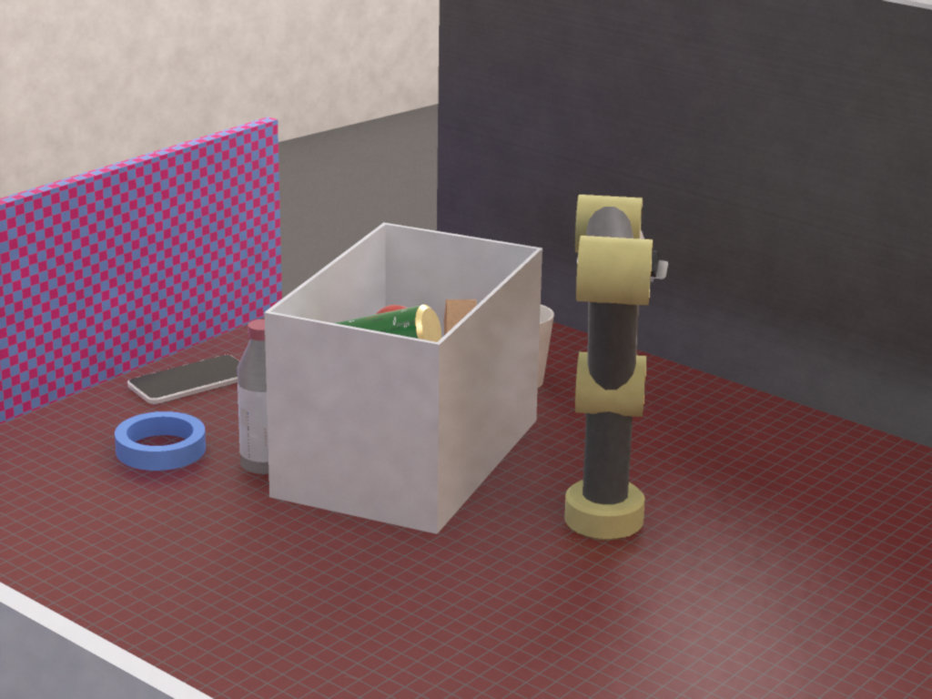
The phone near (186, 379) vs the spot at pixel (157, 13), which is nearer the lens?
the phone near (186, 379)

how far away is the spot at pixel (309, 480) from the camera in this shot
209 cm

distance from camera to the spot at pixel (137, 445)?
217 cm

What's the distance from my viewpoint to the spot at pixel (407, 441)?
202 cm

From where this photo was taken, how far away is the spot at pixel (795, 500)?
213 cm

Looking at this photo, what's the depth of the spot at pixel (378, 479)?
205 cm

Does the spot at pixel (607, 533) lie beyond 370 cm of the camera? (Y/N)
N

